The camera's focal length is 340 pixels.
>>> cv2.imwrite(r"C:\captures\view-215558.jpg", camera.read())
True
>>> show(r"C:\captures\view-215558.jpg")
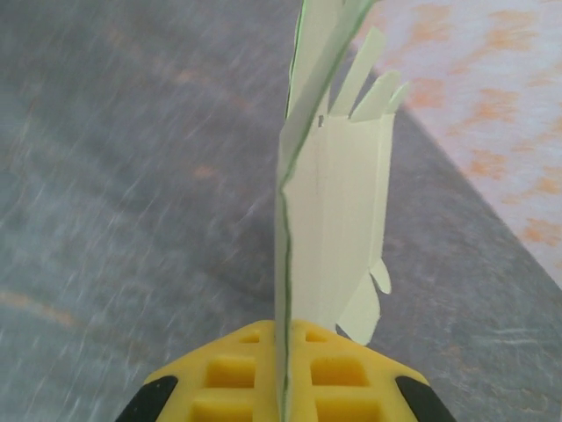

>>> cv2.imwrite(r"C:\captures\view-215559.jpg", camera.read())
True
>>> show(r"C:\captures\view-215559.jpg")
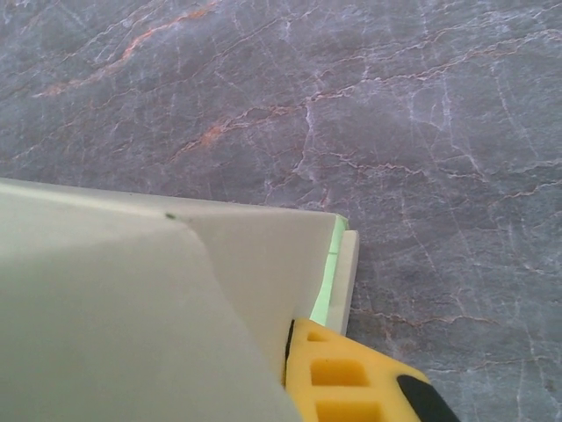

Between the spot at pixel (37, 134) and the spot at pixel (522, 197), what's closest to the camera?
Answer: spot at pixel (522, 197)
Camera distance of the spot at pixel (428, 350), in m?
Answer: 0.144
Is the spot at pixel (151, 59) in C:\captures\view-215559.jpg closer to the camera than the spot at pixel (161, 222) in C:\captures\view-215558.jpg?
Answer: Yes.
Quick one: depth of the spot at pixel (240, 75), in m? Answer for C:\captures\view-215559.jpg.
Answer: 0.215
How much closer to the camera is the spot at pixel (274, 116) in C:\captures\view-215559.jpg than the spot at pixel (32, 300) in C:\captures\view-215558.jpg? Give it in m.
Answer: 0.046
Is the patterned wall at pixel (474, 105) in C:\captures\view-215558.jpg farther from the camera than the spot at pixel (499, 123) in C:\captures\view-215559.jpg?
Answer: Yes.
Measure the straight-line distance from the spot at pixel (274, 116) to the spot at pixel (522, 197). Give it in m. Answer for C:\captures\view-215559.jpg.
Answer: 0.129
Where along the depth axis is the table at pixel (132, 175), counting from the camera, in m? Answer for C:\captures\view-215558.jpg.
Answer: 0.306
